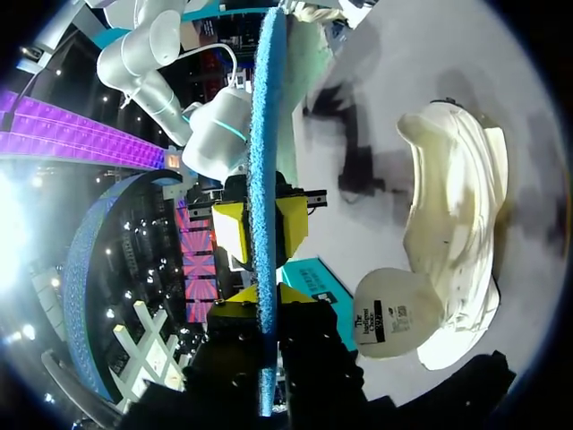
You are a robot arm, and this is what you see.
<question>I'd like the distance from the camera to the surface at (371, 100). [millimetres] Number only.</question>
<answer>276</answer>
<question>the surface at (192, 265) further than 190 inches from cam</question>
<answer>yes</answer>
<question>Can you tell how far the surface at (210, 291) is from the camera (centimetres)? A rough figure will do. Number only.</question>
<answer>639</answer>
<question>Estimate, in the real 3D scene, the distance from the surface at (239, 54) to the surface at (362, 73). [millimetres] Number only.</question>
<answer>5204</answer>
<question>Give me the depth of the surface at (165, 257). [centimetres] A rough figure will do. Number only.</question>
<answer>578</answer>
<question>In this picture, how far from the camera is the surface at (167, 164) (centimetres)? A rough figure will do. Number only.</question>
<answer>572</answer>
